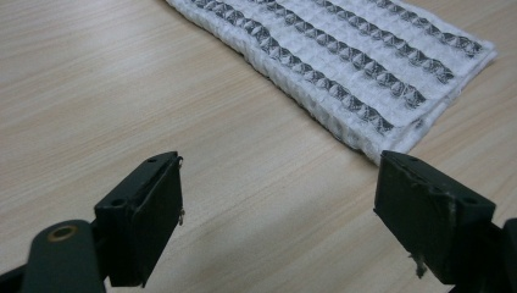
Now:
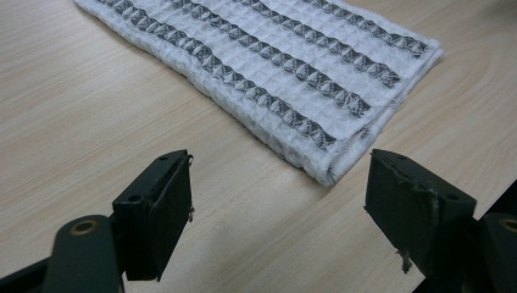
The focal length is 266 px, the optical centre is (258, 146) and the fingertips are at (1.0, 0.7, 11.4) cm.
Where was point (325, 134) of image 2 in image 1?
[383, 120]
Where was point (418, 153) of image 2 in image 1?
[471, 147]
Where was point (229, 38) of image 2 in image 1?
[285, 22]
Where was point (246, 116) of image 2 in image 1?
[307, 96]
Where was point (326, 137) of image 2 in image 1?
[383, 123]
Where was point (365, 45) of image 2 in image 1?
[419, 41]
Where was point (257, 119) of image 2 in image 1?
[318, 99]
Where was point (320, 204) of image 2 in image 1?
[371, 188]
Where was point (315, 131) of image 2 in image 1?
[372, 116]
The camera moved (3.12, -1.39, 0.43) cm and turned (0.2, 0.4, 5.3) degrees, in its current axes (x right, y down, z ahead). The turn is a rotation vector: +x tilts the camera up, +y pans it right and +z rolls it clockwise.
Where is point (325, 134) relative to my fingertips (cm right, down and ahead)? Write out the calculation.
Match in image 1: (383, 120)
Lens distortion: small
Without the rotation = (383, 120) rotated by (-0.2, -0.4, -5.3) degrees = (378, 110)
Parallax in x = 378 - 325 = 53 px
Pixels from centre = 378 - 258 = 120 px
Depth = (focal length * move right - pixels from centre * move ahead) / parallax = (266 * 3.12 - 120 * 0.43) / 53 = (829.92 - 51.6) / 53 = 778.32 / 53 = 14.7 cm
Right of the camera = (x - centre x) * depth / focal length = (325 - 258) * 14.7 / 266 = 3.7 cm
Down from the camera = (y - centre y) * depth / focal length = (134 - 146) * 14.7 / 266 = -0.7 cm
Offset = (right, down, depth) - fingertips = (3.7, -0.7, 14.7) - (1.0, 0.7, 11.4) = (2.7, -1.4, 3.3) cm
Between the fingers? no
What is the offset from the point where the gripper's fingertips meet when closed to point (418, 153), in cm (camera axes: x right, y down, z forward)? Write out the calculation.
Match in image 1: (471, 147)
Lens distortion: small
Without the rotation = (471, 147) rotated by (-0.2, -0.4, -5.3) degrees = (467, 128)
Parallax in x = 467 - 418 = 49 px
Pixels from centre = 467 - 258 = 209 px
Depth = (focal length * move right - pixels from centre * move ahead) / parallax = (266 * 3.12 - 209 * 0.43) / 49 = (829.92 - 89.87) / 49 = 740.05 / 49 = 15.1 cm
Right of the camera = (x - centre x) * depth / focal length = (418 - 258) * 15.1 / 266 = 9.1 cm
Down from the camera = (y - centre y) * depth / focal length = (153 - 146) * 15.1 / 266 = 0.4 cm
Offset = (right, down, depth) - fingertips = (9.1, 0.4, 15.1) - (1.0, 0.7, 11.4) = (8.1, -0.3, 3.7) cm
Between the fingers? no
